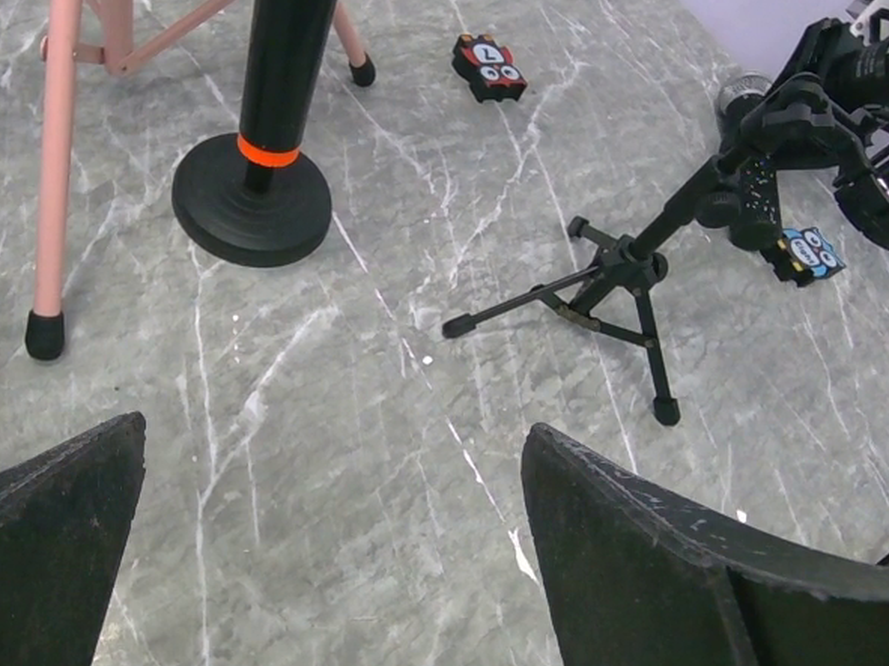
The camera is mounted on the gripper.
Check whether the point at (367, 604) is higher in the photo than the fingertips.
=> No
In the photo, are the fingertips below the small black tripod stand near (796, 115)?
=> Yes
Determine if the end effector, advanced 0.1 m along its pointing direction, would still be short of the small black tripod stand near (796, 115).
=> Yes
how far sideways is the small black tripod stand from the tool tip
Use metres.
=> 0.207 m to the right
